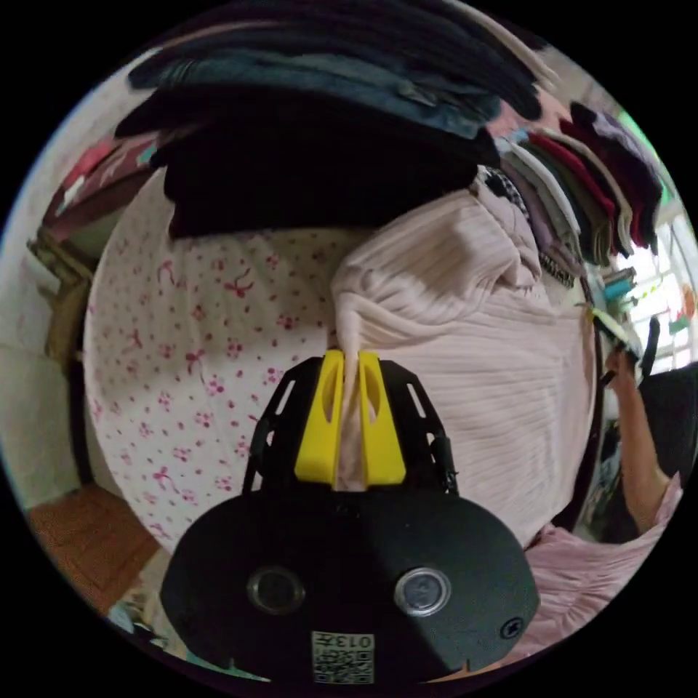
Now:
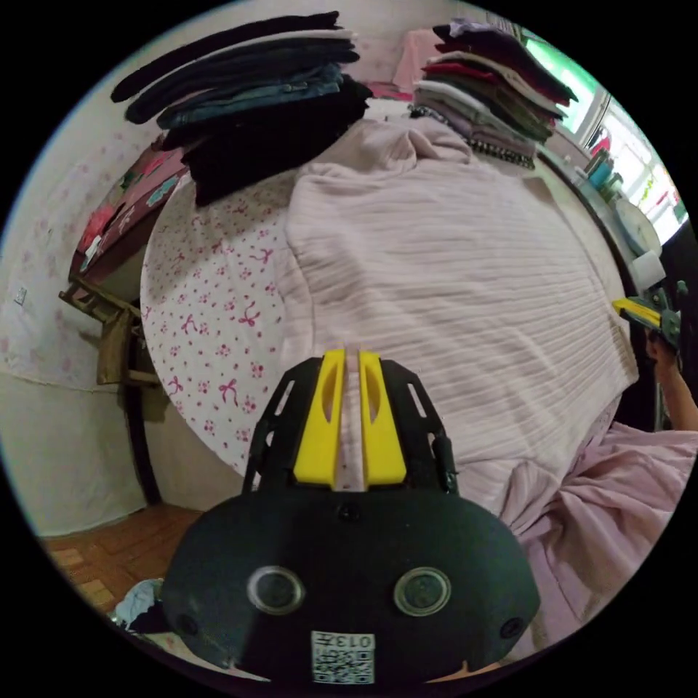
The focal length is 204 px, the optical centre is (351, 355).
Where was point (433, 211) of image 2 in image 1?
[487, 393]
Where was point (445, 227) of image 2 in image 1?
[489, 420]
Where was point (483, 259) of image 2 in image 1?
[502, 459]
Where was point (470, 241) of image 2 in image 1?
[501, 438]
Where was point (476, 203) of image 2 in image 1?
[523, 373]
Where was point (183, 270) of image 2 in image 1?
[141, 375]
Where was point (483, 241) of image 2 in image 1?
[511, 435]
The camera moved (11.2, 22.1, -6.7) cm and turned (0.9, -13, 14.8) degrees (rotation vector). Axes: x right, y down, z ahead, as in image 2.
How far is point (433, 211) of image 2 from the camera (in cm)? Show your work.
In image 1: (487, 393)
Lens distortion: too large to triangulate
Estimated depth ≈ 25.6 cm
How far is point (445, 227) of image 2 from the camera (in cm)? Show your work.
In image 1: (489, 420)
Lens distortion: too large to triangulate
Estimated depth ≈ 24.7 cm
